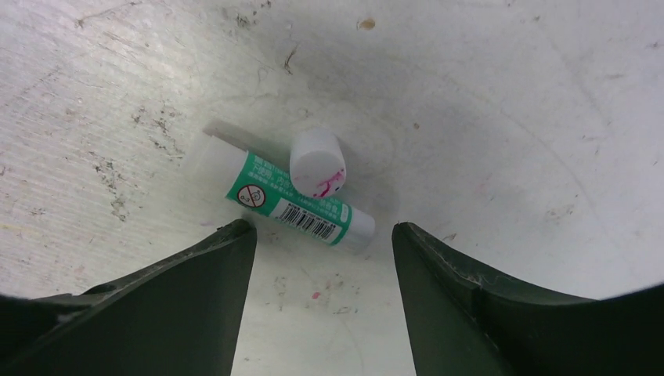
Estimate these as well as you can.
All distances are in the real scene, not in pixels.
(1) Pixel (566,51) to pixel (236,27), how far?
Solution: 4.7 inches
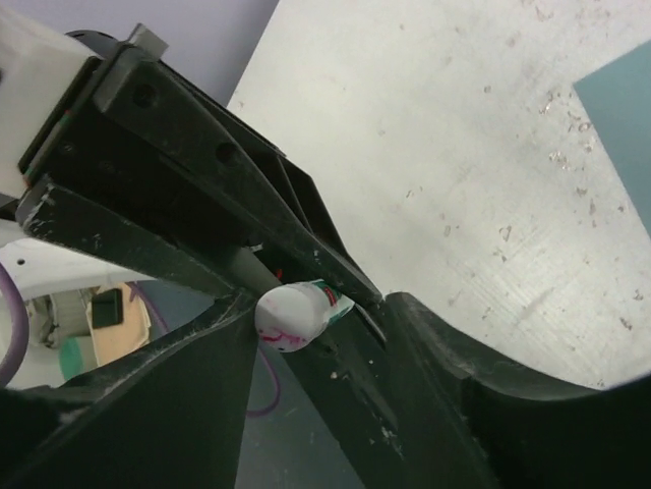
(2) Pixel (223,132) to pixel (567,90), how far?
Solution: 13.8 inches
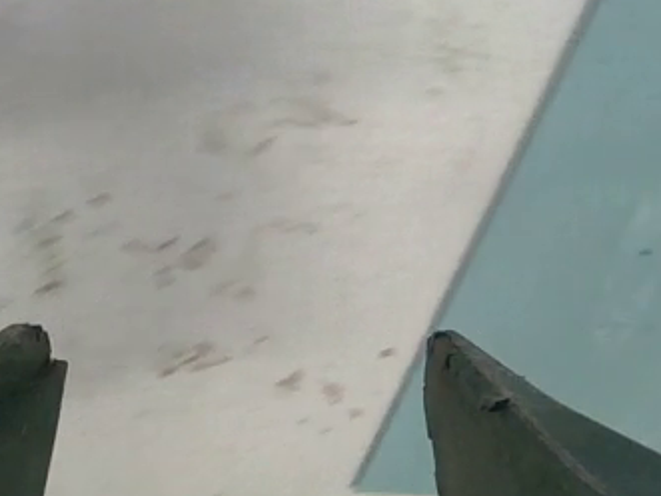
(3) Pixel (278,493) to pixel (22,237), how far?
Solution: 5.0 inches
